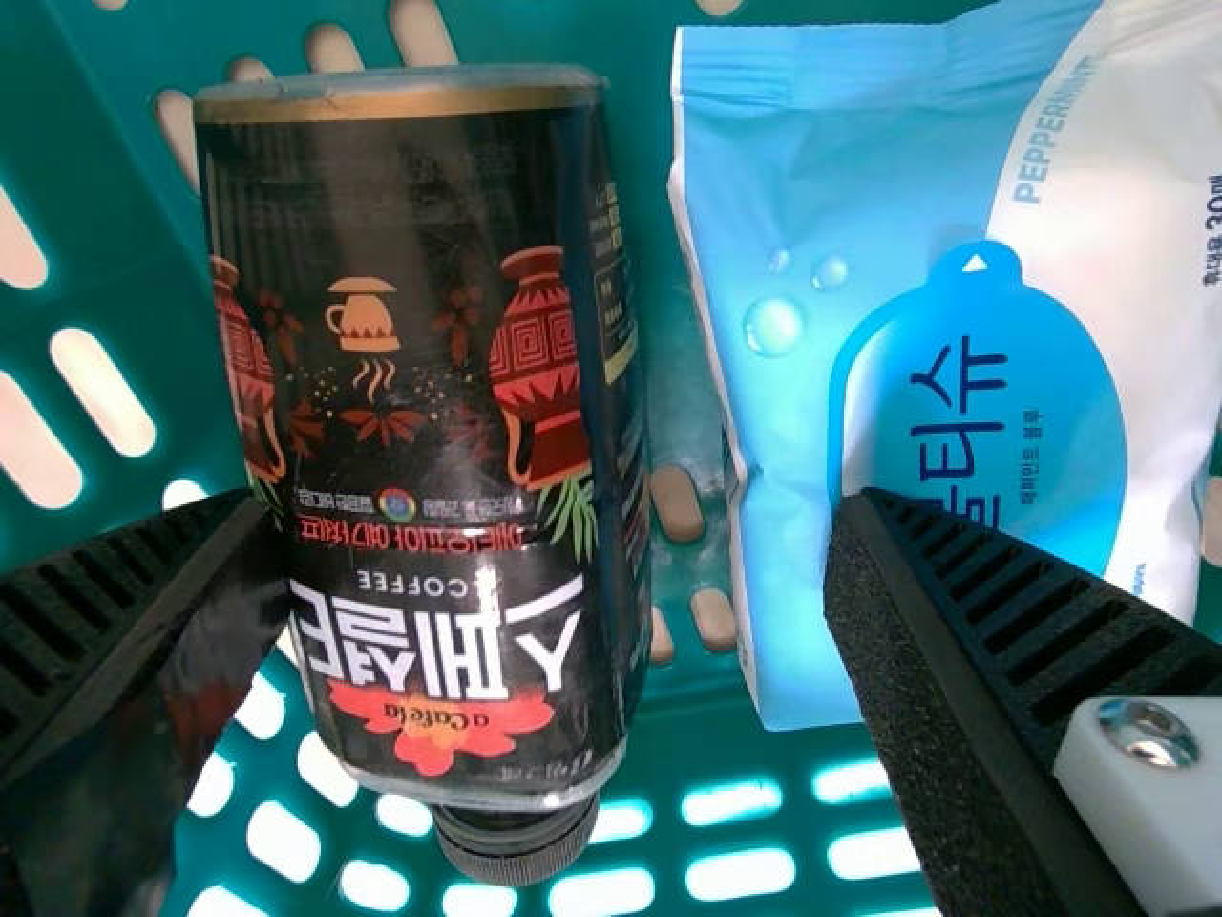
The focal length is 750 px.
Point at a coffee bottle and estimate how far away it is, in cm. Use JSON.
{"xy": [436, 440], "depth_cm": 10.2}
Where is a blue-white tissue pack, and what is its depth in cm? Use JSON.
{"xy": [915, 363], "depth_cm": 10.9}
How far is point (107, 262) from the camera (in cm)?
14.6
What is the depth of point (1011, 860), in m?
0.06
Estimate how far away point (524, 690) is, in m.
0.12
